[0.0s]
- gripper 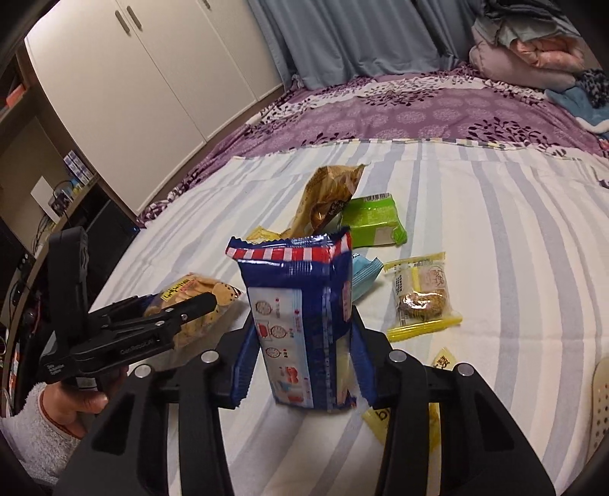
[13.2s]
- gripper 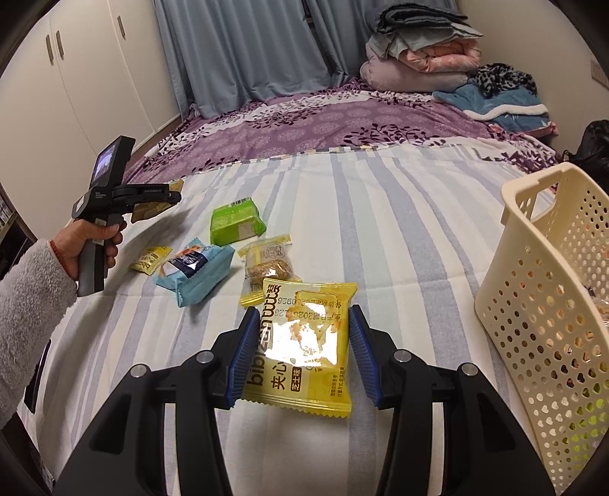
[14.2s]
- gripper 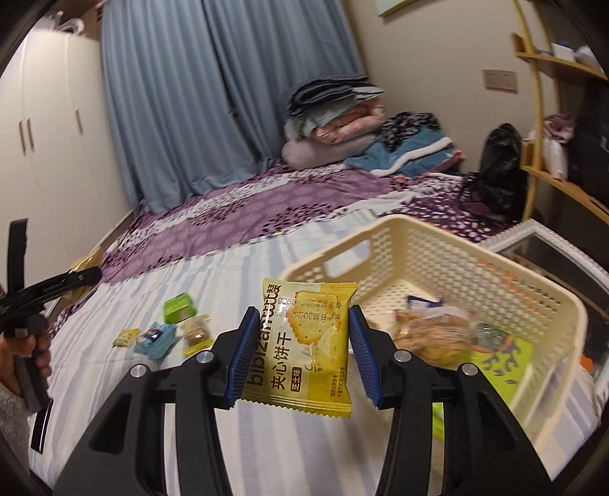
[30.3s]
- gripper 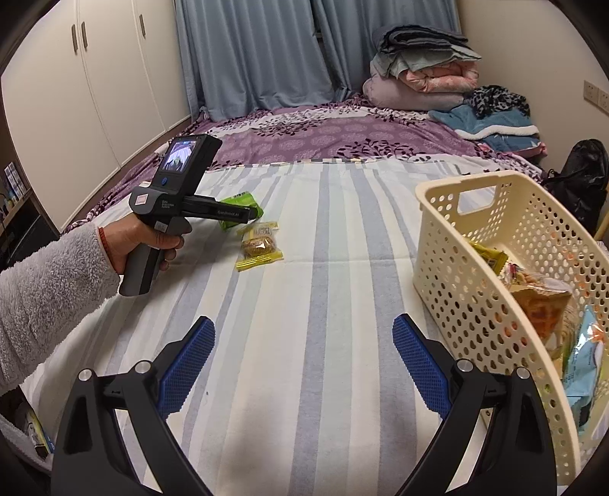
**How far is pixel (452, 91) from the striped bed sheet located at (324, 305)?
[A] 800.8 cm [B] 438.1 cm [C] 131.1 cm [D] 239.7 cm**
C

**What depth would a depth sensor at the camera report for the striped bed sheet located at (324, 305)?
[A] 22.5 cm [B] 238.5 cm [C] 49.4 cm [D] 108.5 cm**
A

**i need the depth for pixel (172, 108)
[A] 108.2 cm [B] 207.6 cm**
A

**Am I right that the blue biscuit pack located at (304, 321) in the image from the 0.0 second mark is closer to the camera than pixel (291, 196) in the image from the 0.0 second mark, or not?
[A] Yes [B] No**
A

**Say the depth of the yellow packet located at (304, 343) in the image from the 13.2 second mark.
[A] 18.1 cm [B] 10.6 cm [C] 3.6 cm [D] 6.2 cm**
B

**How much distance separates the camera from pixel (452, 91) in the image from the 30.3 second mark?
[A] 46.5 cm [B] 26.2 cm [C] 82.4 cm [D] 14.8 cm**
C

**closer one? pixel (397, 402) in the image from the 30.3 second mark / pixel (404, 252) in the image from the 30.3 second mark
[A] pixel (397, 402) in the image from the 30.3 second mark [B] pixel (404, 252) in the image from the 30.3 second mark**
A

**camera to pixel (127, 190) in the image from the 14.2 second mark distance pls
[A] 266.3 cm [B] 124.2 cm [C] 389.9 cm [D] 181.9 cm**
B

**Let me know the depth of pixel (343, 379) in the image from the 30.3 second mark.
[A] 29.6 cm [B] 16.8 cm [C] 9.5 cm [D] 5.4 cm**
B

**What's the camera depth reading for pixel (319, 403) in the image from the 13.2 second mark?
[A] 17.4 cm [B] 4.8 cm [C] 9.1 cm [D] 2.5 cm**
C

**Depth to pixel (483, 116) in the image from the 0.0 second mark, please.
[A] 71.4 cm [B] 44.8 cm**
B

